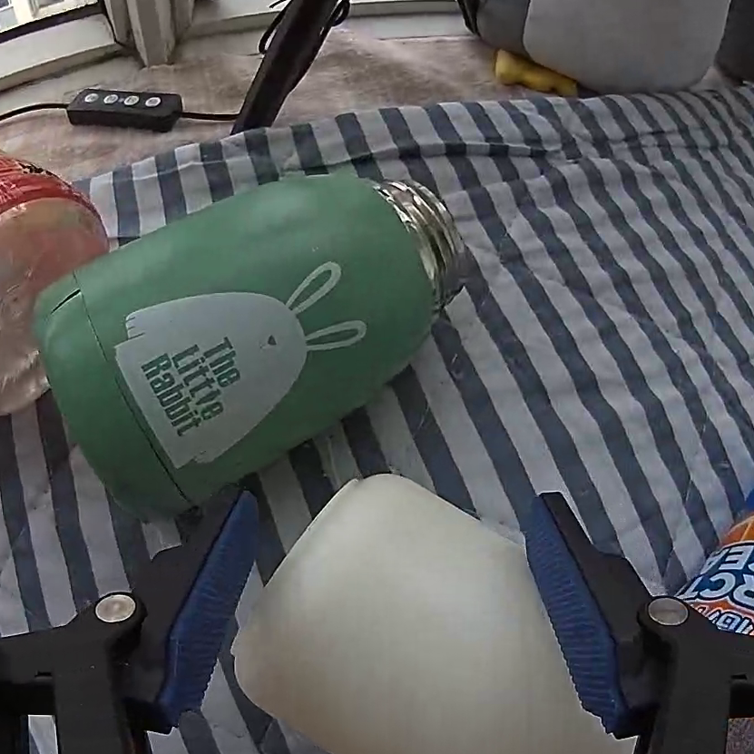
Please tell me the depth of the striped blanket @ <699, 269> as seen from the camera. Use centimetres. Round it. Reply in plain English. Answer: Close to 25 cm.
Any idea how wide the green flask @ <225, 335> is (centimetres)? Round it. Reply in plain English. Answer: Just about 7 cm.
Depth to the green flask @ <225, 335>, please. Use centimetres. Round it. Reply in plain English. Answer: The camera is 13 cm from the green flask @ <225, 335>.
